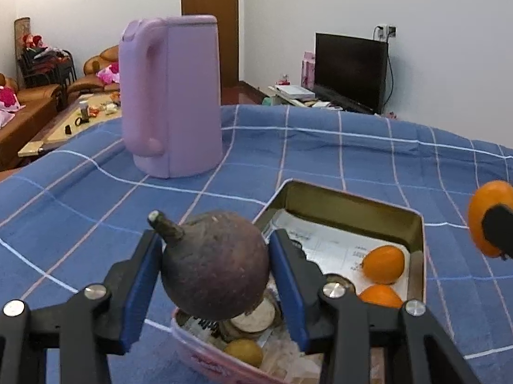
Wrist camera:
> Sliding the TV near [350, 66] straight sideways out of the frame, which way is the shorter trip, right or left?
1. right
2. left
1.
> Facing the camera, which way do I nudge the TV so it gets nearer the large dark purple fruit near [216, 257], my left or right?
1. right
2. left
1.
> In a 1x2 grid whose cells are indexed by decreasing x, which cell contains the pink tin box near [340, 211], column 0 or column 1?
1. column 0
2. column 1
1.
> Which of the TV or the large dark purple fruit near [216, 257] leaves more empty space between itself and the bottom of the image?
1. the TV
2. the large dark purple fruit
1.
